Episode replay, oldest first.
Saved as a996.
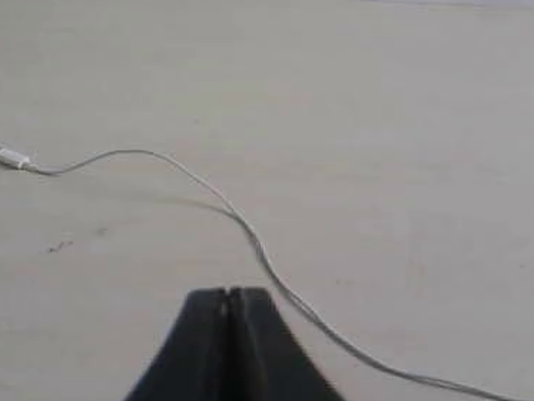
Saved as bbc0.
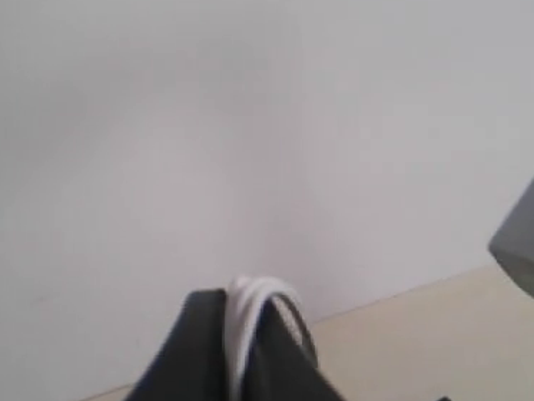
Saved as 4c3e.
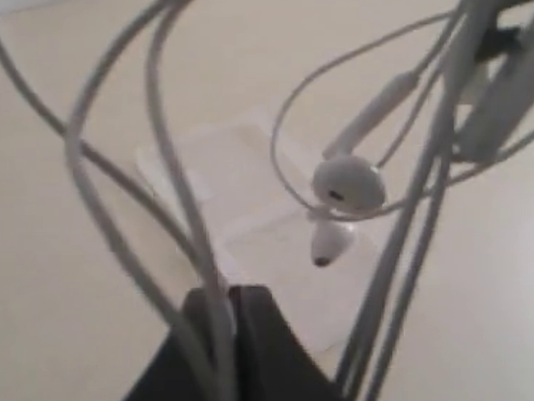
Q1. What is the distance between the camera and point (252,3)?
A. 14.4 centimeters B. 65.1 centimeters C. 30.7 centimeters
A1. B. 65.1 centimeters

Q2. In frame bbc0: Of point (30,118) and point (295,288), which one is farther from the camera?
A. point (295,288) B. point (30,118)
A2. A. point (295,288)

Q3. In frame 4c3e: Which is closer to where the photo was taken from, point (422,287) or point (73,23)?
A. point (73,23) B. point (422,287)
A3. B. point (422,287)

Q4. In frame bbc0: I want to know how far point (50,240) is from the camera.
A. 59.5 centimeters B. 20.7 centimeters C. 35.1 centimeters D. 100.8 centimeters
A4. A. 59.5 centimeters

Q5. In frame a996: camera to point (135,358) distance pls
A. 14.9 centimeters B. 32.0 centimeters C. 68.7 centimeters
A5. B. 32.0 centimeters

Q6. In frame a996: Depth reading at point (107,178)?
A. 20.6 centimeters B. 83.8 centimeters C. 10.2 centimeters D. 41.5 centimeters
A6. D. 41.5 centimeters

